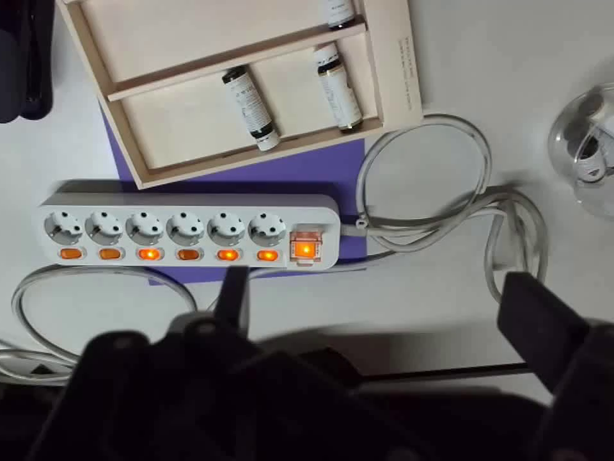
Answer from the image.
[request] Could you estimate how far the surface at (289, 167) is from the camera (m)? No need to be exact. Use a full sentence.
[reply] The surface at (289, 167) appears at a camera distance of 0.49 m.
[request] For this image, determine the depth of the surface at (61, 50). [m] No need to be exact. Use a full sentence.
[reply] The z-distance from the camera to the surface at (61, 50) is 0.43 m.
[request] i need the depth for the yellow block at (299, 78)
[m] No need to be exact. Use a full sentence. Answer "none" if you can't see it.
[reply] none
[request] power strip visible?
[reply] yes
